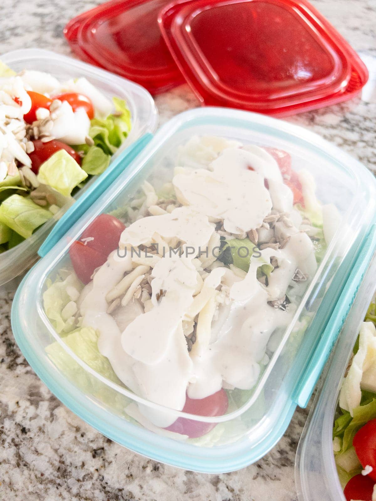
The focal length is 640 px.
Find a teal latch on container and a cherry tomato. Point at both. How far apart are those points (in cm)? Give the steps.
Teal latch on container: at (93, 193), depth: about 30.8 cm
Cherry tomato: at (95, 246), depth: about 28.8 cm
Difference in the image plane: about 2.6 cm
Depth difference = 30.8 - 28.8 = 2.0 cm
Straight-line distance = sqrt(difference in the image plane^2 + depth difference^2) = sqrt(2.6^2 + 2.0^2) = 3.3 cm
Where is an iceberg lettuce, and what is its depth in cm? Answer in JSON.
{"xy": [61, 173], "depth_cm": 31.5}
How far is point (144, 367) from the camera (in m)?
0.257
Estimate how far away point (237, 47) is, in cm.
40.0
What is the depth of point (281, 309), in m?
0.272
